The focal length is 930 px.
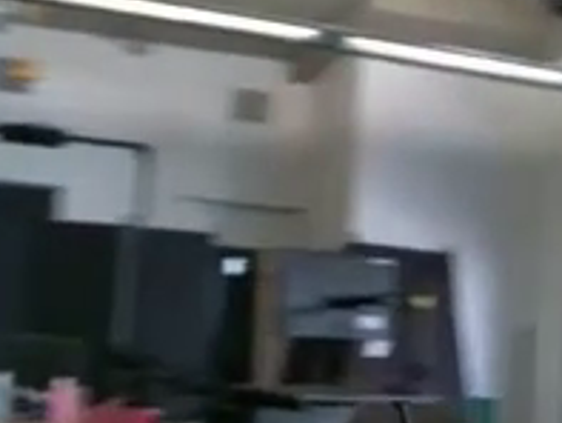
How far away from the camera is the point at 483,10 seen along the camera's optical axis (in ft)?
14.36

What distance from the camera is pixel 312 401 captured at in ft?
10.14

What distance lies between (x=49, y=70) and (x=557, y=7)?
261.5 centimetres

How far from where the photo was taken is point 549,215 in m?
4.92

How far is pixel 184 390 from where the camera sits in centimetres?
312.8

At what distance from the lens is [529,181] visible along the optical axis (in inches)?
194.20

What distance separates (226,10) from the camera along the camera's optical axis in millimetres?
4164

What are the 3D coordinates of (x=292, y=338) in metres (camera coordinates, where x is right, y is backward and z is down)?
(0.040, -3.200, 0.446)

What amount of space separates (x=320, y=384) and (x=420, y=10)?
1955mm

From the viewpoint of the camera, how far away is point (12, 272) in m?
4.36

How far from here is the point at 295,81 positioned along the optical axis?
5286 millimetres

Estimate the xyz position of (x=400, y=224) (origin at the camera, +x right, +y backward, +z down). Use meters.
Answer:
(0.624, -4.814, 0.074)

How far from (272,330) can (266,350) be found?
0.07 m

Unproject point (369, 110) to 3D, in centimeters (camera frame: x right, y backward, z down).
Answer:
(46.0, -485.0, -51.7)

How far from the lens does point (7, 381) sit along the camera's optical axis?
2786mm
